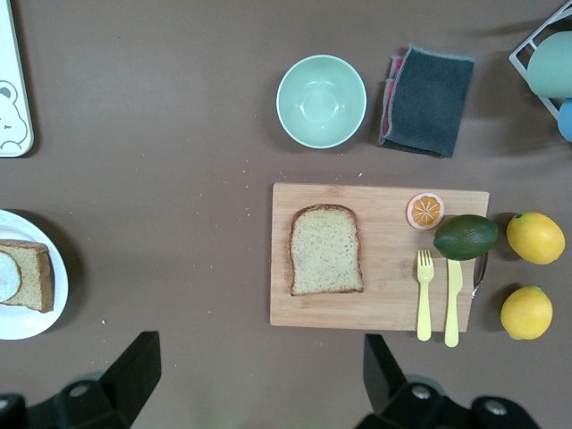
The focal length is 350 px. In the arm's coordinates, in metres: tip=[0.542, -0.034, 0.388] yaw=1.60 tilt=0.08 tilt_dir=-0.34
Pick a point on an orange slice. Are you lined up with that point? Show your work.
Orange slice: pixel (425, 207)
Spot straight below the gripper: (286, 207)
Gap right in the image ≈ 0.212 m
Gap up in the image ≈ -0.001 m
Image right, in the arm's axes = (cos(yaw), sin(yaw)) = (cos(1.60), sin(1.60)) = (-0.029, 1.000)
Image up, in the arm's axes = (-sin(yaw), cos(yaw)) = (-1.000, -0.029)
Move = gap right × image right + gap up × image up = 0.212 × (-0.029, 1.000) + (-0.001) × (-1.000, -0.029) = (-0.005, 0.212) m
New position = tip + move = (0.542, -0.034) + (-0.005, 0.212) = (0.537, 0.178) m
Length of the move = √((-0.005)² + 0.212²) = 0.212 m
Lined up (within 0.02 m)? 0.212 ≥ 0.02, so no
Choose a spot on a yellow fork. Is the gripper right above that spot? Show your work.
Yellow fork: pixel (425, 273)
Spot straight below the gripper: (286, 207)
Gap right in the image ≈ 0.217 m
Gap up in the image ≈ -0.104 m
Image right, in the arm's axes = (cos(yaw), sin(yaw)) = (cos(1.60), sin(1.60)) = (-0.029, 1.000)
Image up, in the arm's axes = (-sin(yaw), cos(yaw)) = (-1.000, -0.029)
Move = gap right × image right + gap up × image up = 0.217 × (-0.029, 1.000) + (-0.104) × (-1.000, -0.029) = (0.098, 0.220) m
New position = tip + move = (0.542, -0.034) + (0.098, 0.220) = (0.640, 0.186) m
Length of the move = √(0.098² + 0.220²) = 0.241 m
Lined up (within 0.02 m)? 0.241 ≥ 0.02, so no
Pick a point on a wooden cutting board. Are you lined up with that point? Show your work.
Wooden cutting board: pixel (386, 307)
Spot straight below the gripper: (286, 207)
Gap right in the image ≈ 0.162 m
Gap up in the image ≈ -0.169 m
Image right, in the arm's axes = (cos(yaw), sin(yaw)) = (cos(1.60), sin(1.60)) = (-0.029, 1.000)
Image up, in the arm's axes = (-sin(yaw), cos(yaw)) = (-1.000, -0.029)
Move = gap right × image right + gap up × image up = 0.162 × (-0.029, 1.000) + (-0.169) × (-1.000, -0.029) = (0.164, 0.167) m
New position = tip + move = (0.542, -0.034) + (0.164, 0.167) = (0.706, 0.133) m
Length of the move = √(0.164² + 0.167²) = 0.234 m
Lined up (within 0.02 m)? 0.234 ≥ 0.02, so no
